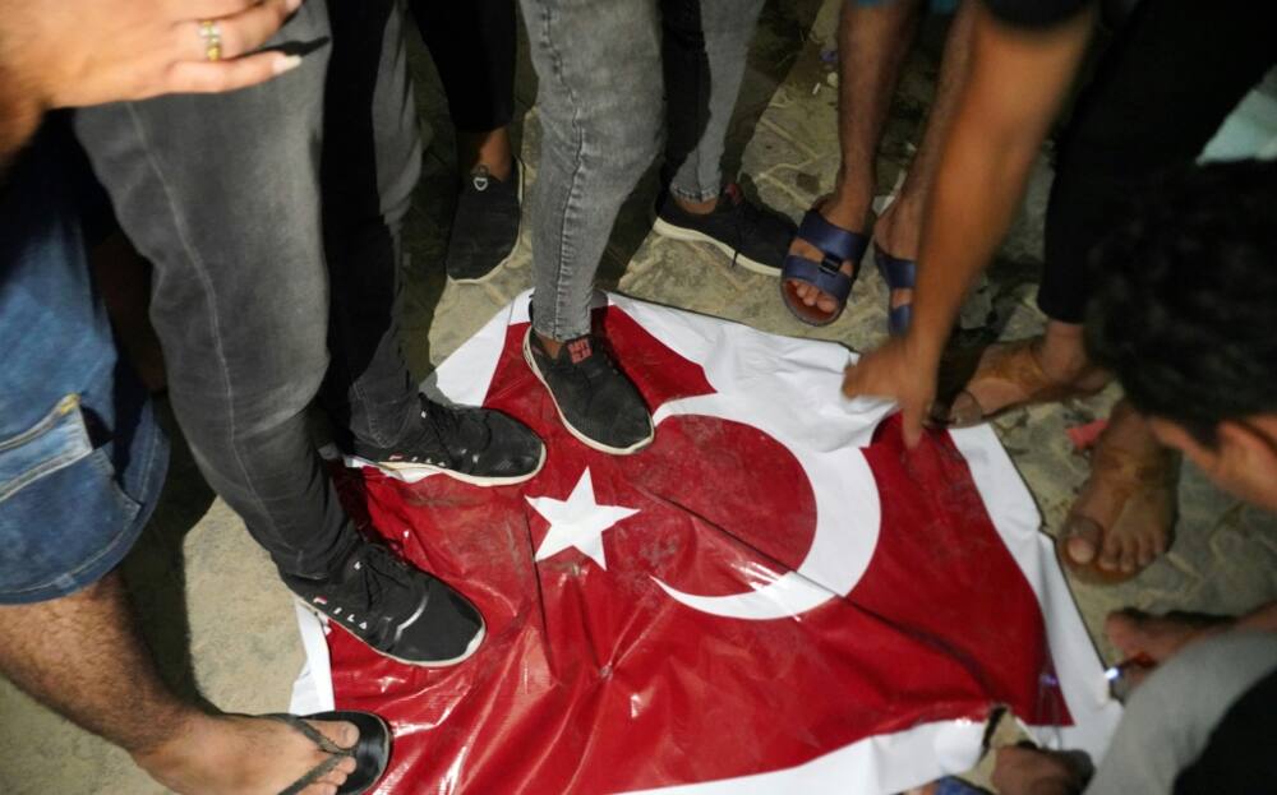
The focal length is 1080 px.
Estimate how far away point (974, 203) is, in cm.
108.1
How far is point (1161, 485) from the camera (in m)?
1.465
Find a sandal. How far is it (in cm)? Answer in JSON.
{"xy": [1121, 504], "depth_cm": 146.0}
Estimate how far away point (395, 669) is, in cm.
134.4
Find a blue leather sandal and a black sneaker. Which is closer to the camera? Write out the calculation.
Blue leather sandal: pixel (821, 269), depth ≈ 166.7 cm
Black sneaker: pixel (395, 609), depth ≈ 131.8 cm
Depths: 131.8 < 166.7
Answer: black sneaker
